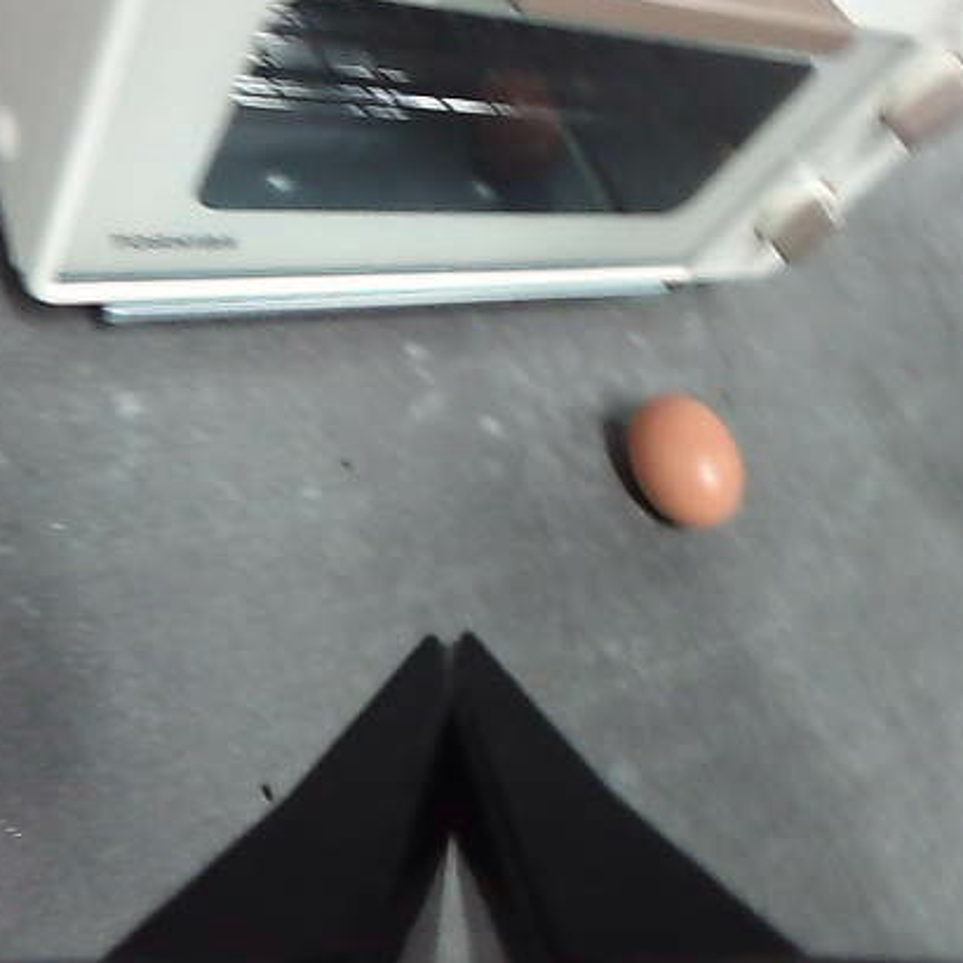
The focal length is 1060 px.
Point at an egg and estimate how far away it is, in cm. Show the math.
Position in the image: (689, 459)
Endpoints: (685, 395), (685, 524)
Size in the image = 524 - 395 = 129 px
Actual size ≈ 5.6 cm
Depth = focal length · actual size / size in the image = 1060 · 5.6 / 129 = 46.0 cm
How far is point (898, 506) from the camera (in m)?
0.54
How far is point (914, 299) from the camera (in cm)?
66.7
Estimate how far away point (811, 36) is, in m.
0.32
